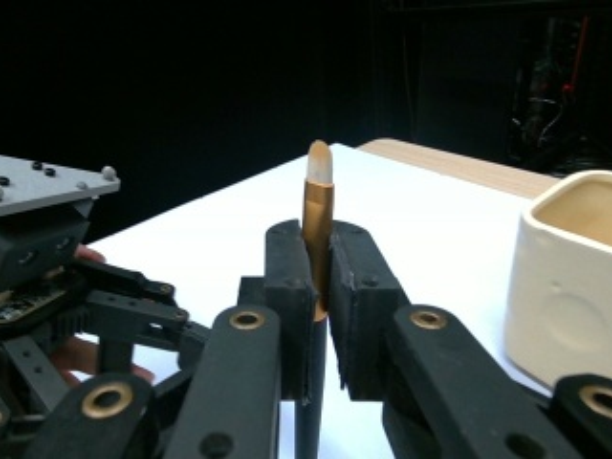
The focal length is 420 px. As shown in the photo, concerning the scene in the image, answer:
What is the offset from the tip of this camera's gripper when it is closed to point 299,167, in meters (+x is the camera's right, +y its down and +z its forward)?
(-0.012, -0.097, 0.497)

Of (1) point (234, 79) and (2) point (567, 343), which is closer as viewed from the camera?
(2) point (567, 343)

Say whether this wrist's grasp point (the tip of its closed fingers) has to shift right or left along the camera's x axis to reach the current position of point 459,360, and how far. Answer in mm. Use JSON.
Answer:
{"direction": "right", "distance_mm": 21}

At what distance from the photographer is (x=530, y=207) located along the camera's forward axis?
232mm

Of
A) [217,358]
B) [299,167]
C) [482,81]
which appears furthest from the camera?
[482,81]

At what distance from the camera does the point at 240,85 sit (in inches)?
53.55

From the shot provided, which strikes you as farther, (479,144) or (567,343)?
(479,144)

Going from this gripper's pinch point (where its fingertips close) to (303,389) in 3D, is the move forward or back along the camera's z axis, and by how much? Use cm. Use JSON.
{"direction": "back", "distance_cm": 3.2}

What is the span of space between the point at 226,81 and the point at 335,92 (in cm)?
51.3

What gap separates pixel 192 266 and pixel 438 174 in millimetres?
320

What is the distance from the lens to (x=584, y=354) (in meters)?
0.23

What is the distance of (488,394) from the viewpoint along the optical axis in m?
0.06

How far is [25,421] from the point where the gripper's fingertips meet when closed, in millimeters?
117

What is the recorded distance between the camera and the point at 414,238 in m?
0.42

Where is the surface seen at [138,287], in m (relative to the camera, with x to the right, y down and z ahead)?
(-0.087, 0.030, 0.209)

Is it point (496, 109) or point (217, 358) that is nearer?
point (217, 358)

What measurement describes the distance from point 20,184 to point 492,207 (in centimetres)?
42.4

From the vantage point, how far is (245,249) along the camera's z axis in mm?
440

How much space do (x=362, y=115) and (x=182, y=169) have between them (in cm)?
73.0

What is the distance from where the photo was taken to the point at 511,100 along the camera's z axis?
4.913 ft

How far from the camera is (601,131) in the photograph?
176.3 cm

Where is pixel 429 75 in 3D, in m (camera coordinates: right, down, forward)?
(0.449, -0.565, 1.550)

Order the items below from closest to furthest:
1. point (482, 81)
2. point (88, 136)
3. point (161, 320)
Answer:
1. point (161, 320)
2. point (88, 136)
3. point (482, 81)

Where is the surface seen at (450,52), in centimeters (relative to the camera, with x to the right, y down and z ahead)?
(50.0, -61.7, 147.7)

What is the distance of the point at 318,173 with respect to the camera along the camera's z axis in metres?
0.10

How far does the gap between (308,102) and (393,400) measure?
1.62 m

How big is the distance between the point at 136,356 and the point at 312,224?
0.28 metres
